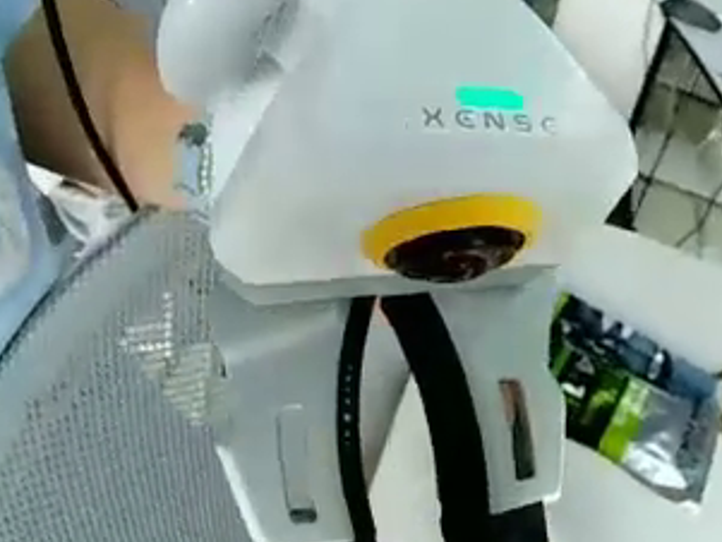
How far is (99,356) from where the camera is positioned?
0.611 feet

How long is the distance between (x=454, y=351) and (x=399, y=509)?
0.579 feet

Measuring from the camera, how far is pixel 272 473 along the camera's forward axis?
0.366 ft

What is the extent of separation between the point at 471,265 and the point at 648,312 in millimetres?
351

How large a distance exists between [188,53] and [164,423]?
0.600 ft

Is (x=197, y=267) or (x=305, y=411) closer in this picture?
(x=305, y=411)

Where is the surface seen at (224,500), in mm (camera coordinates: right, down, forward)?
(-73, 114, 234)

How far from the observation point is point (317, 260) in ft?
0.287

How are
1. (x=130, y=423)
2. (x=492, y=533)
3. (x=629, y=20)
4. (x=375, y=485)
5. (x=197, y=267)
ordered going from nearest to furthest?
(x=492, y=533)
(x=130, y=423)
(x=197, y=267)
(x=375, y=485)
(x=629, y=20)

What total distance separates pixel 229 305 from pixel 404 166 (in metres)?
0.066

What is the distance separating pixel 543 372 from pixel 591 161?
0.073m

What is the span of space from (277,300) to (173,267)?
0.119 m

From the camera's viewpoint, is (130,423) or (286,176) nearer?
(286,176)

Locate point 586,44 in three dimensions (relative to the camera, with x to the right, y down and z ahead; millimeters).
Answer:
(681, -748, 1391)

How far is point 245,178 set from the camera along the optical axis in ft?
0.249

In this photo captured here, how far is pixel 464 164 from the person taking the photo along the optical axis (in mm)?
64

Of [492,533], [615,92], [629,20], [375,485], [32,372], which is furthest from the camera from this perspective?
[615,92]

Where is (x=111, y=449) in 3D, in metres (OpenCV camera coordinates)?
(-0.109, 0.071, 0.189)

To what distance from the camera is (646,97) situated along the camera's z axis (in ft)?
4.160

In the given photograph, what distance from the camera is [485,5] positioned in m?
0.067

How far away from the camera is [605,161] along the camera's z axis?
0.067 metres

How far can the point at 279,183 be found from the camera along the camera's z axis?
0.235ft

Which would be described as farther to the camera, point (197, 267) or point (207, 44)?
point (197, 267)
